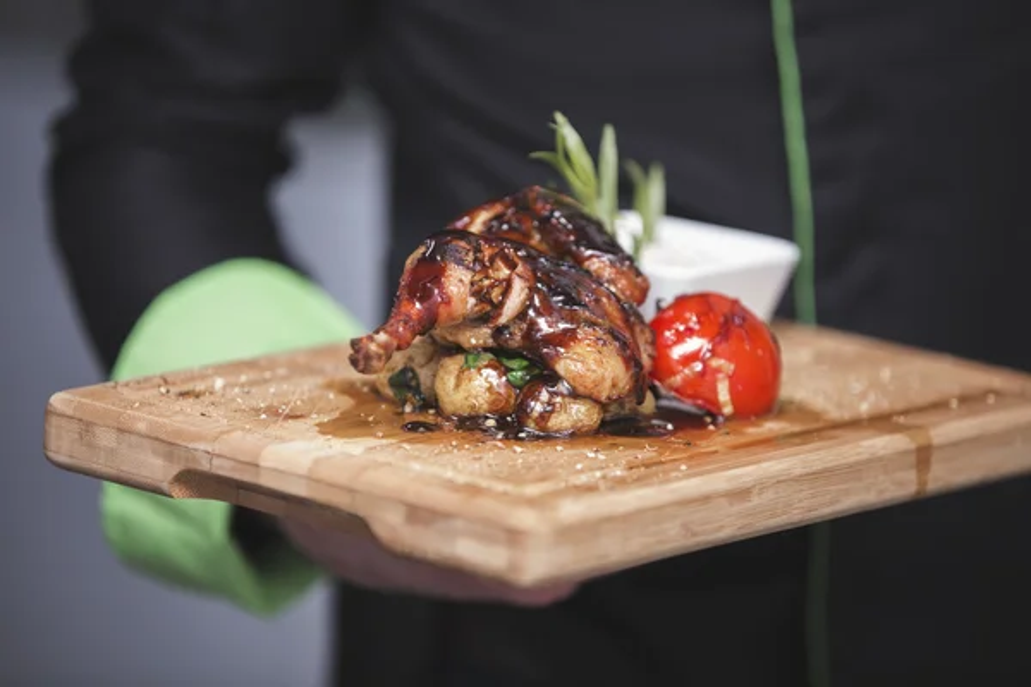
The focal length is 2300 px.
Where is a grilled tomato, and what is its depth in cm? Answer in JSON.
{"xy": [715, 356], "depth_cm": 87.2}
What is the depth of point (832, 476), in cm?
82.4
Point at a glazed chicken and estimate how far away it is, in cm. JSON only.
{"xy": [516, 318], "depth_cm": 83.3}
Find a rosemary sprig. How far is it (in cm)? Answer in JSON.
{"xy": [605, 179], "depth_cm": 95.2}
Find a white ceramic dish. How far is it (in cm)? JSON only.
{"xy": [712, 261], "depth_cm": 99.1}
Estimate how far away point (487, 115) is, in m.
1.09
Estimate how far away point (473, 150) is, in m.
1.09
